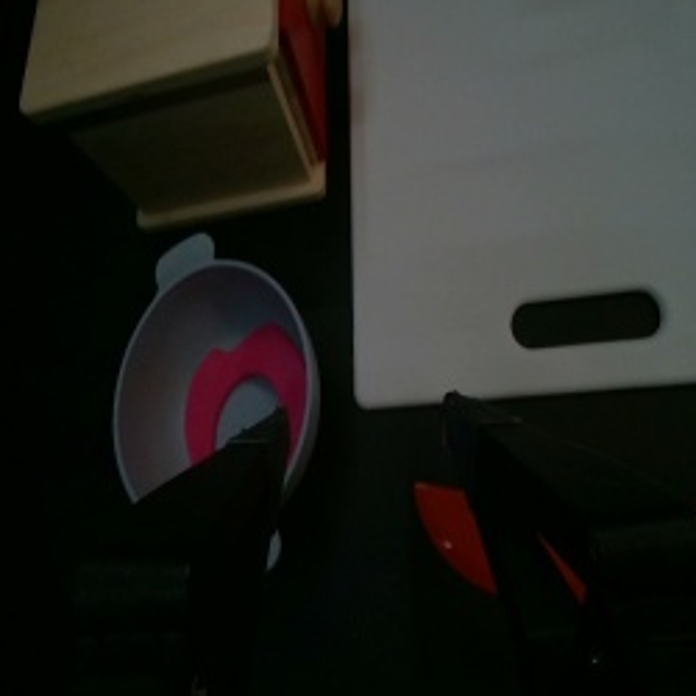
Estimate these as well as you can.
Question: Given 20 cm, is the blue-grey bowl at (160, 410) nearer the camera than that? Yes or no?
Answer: no

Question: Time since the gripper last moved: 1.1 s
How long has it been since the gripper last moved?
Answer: It has been 1.1 s since the gripper last moved.

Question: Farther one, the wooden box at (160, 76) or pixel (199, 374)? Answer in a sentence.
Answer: Of the wooden box at (160, 76) and pixel (199, 374), the one with the larger depth is pixel (199, 374).

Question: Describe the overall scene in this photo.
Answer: A dimly lit dark surface holds a pale wooden box-like object with a red side, a white board, and a round container with something bright pink in it. Two dark gripper fingers reach in from the bottom, and a red object is partly hidden behind the right one.

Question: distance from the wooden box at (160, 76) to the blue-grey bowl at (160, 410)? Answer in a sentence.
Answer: Taking depth into account, the wooden box at (160, 76) and the blue-grey bowl at (160, 410) are 15.1 cm apart.

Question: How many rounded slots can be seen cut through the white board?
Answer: There is one slot visible in the board.

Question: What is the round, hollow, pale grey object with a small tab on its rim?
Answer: A bowl

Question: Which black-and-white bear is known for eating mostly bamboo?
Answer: The giant panda is known for eating mostly bamboo.

